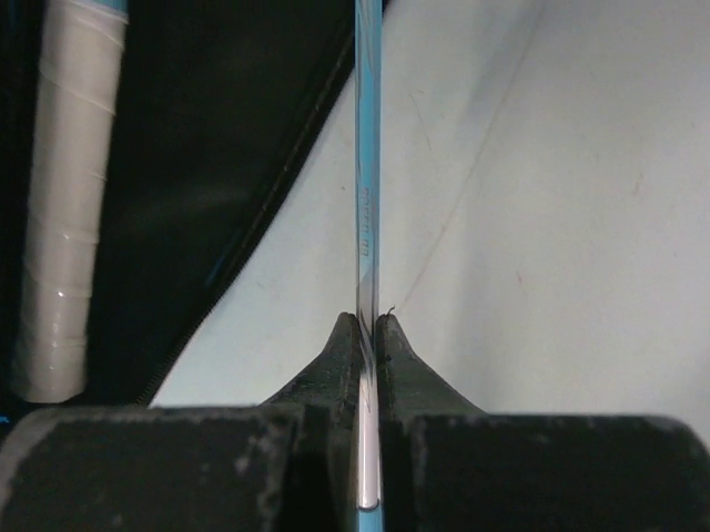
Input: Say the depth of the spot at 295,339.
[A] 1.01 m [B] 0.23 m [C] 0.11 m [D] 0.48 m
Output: [B]
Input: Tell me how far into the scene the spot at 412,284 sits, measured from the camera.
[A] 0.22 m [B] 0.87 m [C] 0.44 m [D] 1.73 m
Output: [A]
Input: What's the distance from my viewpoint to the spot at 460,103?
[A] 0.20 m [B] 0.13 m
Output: [A]
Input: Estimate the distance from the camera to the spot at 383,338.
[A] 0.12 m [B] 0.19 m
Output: [A]
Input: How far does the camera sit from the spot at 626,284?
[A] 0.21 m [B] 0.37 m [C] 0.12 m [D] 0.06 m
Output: [A]
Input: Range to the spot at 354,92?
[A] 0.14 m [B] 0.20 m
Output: [B]
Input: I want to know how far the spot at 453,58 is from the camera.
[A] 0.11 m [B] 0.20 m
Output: [B]
